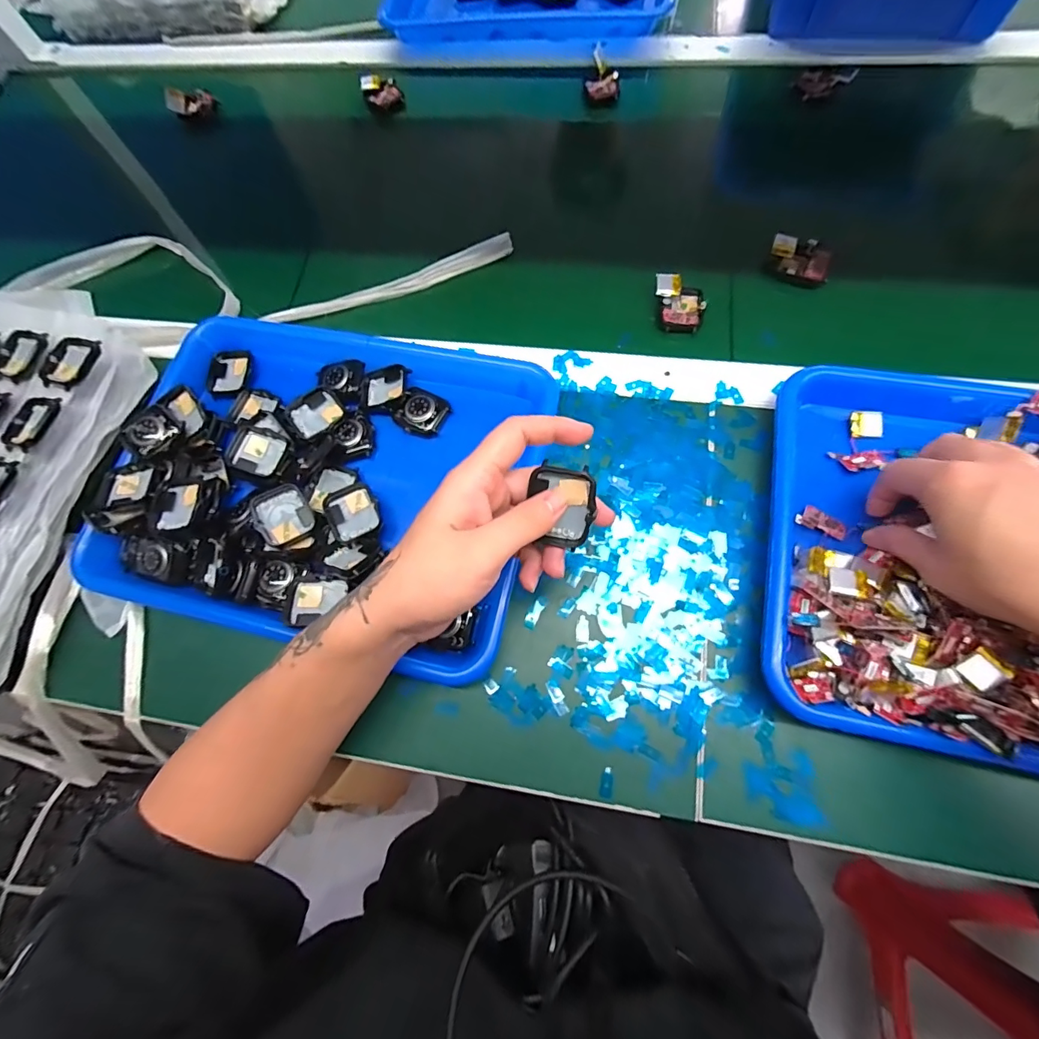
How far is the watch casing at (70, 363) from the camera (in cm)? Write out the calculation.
Edge pixels: (84, 338), (55, 386)
True span ≈ 4.6 cm
Span in the image = √((84 − 55)² + (386 − 338)²) = 56 px
Focal length ≈ 460 px
Distance = focal length × true span / span in the image = 460 × 4.6 / 56 = 37.8 cm
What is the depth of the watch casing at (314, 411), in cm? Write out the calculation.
Edge pixels: (291, 427), (338, 400)
True span ≈ 4.6 cm
Span in the image = √((338 − 291)² + (427 − 400)²) = 54 px
Distance = focal length × true span / span in the image = 460 × 4.6 / 54 = 39.2 cm
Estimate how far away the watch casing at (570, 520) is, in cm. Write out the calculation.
Edge pixels: (565, 467), (565, 550)
True span ≈ 4.7 cm
Span in the image = 550 − 467 = 83 px
Distance = focal length × true span / span in the image = 460 × 4.7 / 83 = 26.0 cm
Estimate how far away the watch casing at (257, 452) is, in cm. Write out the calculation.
Edge pixels: (232, 440), (285, 460)
True span ≈ 4.5 cm
Span in the image = √((285 − 232)² + (460 − 440)²) = 57 px
Distance = focal length × true span / span in the image = 460 × 4.5 / 57 = 36.3 cm
